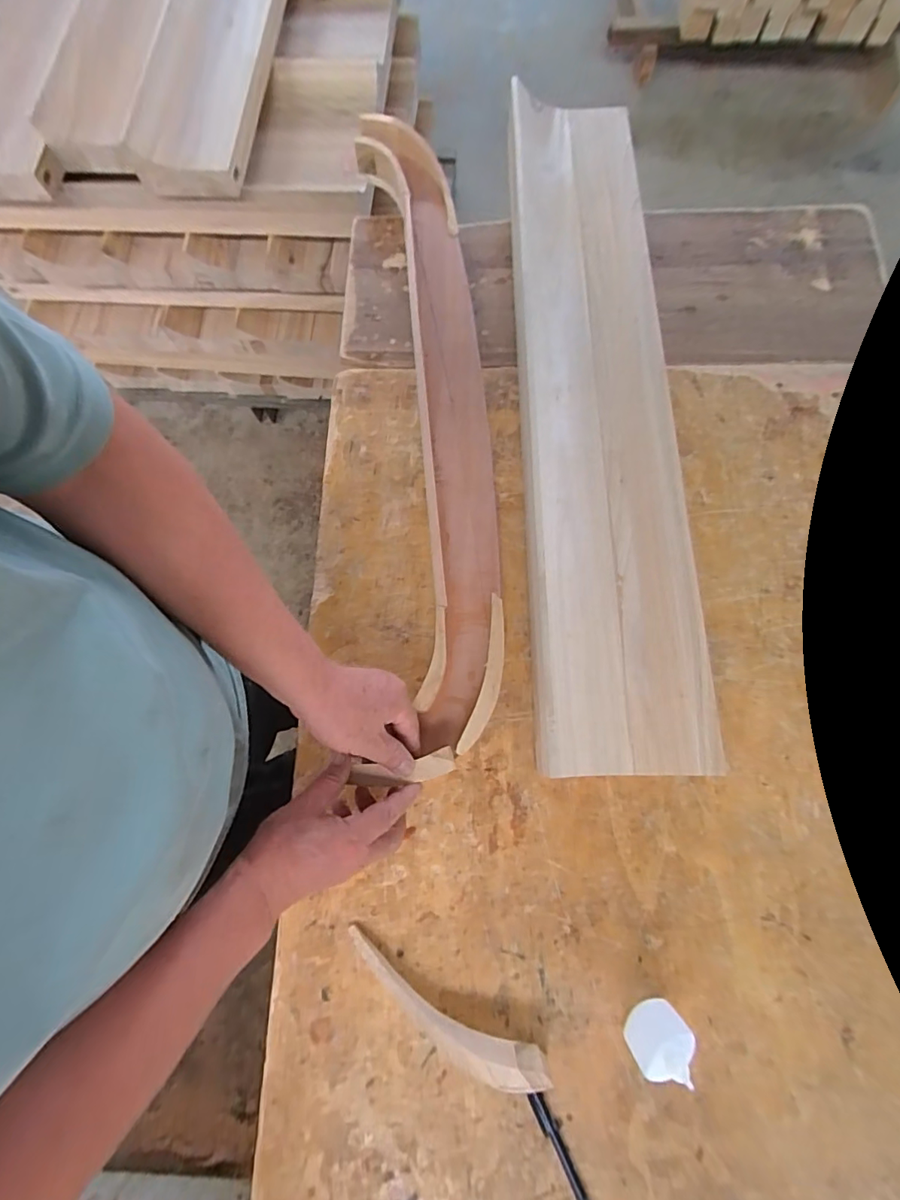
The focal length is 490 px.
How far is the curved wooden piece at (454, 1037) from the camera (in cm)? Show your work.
Edge pixels: (355, 948), (551, 1080)
Actual size ~ 20.9 cm
Apparent size = sqrt((551 - 355)**2 + (1080 - 948)**2) = 236 px
Distance = focal length * actual size / apparent size = 490 * 20.9 / 236 = 43.4 cm
